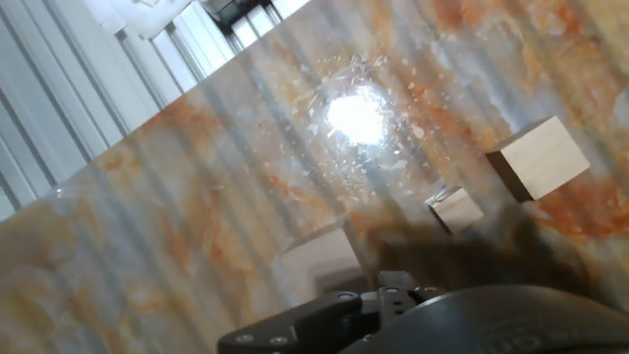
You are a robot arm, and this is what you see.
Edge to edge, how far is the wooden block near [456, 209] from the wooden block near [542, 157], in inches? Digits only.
1.2
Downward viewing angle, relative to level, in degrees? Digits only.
84
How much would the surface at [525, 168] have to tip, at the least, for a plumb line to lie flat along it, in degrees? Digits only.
89
